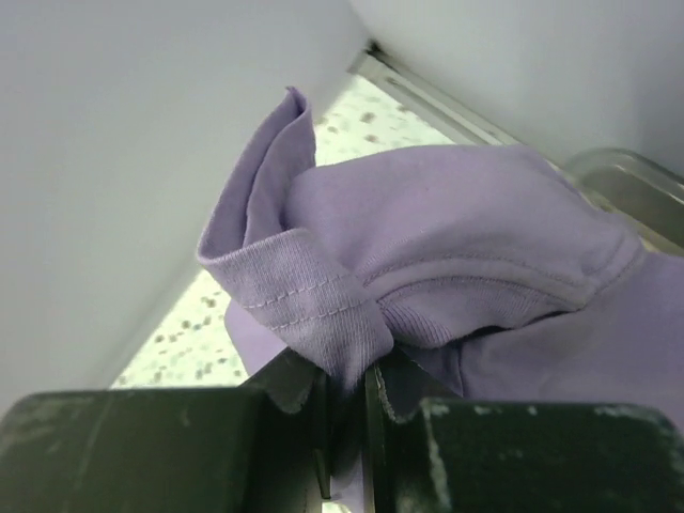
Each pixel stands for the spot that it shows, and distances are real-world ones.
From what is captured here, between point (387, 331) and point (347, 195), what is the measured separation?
5.3cm

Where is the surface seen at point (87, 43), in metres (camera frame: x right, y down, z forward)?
(-0.308, -0.257, 0.485)

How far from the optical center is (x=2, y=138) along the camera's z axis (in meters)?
0.500

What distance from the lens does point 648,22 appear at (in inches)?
9.20

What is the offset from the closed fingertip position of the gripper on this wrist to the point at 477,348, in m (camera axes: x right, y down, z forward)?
(0.048, 0.014, 0.005)

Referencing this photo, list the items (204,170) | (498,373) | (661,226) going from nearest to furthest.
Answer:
(498,373) < (661,226) < (204,170)

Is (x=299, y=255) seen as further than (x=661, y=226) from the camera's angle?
No

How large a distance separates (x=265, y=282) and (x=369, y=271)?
0.138 feet

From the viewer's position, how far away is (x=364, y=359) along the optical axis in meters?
0.092

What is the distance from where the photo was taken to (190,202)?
2.301 ft

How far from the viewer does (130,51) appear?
0.514m

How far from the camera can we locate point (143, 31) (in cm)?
50.7

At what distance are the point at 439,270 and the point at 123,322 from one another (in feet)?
2.665

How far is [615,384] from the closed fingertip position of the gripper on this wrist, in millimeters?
121

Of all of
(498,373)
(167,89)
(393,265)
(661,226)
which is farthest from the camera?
(167,89)

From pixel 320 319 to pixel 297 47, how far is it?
2.099 feet

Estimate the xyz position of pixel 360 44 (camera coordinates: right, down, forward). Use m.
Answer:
(0.016, -0.357, 0.682)

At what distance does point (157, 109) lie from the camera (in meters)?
0.575

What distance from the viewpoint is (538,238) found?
0.144 metres

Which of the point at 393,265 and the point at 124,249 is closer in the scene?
the point at 393,265

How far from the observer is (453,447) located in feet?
0.101

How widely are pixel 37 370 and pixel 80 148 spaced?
1.477 ft

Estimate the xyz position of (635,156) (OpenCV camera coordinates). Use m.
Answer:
(0.237, -0.089, 0.346)

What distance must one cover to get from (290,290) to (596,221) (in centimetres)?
13.8

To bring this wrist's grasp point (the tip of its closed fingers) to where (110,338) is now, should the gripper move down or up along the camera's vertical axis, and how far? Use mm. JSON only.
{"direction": "down", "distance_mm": 125}

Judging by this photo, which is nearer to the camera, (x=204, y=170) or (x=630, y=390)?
(x=630, y=390)

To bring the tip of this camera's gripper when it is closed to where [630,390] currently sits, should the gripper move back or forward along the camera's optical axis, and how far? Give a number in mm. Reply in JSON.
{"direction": "forward", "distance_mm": 26}
